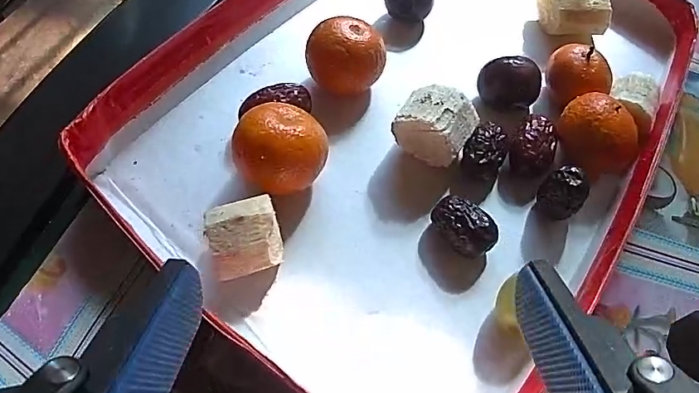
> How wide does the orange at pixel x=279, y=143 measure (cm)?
Around 3.4 centimetres.
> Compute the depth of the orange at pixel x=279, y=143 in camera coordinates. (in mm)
Around 178 millimetres.
